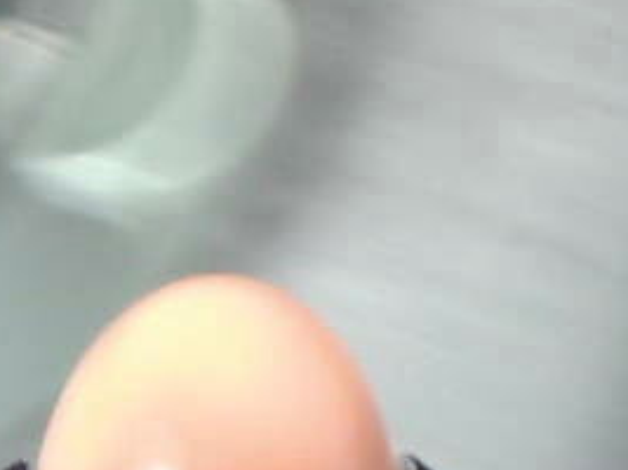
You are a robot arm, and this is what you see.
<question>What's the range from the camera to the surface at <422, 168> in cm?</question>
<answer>around 37.4 centimetres</answer>
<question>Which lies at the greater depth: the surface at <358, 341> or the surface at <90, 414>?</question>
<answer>the surface at <358, 341></answer>
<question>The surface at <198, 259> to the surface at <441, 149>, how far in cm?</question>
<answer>around 10.4 centimetres</answer>
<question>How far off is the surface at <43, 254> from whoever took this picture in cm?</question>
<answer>around 25.8 centimetres</answer>
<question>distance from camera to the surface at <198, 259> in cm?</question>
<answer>around 31.8 centimetres</answer>
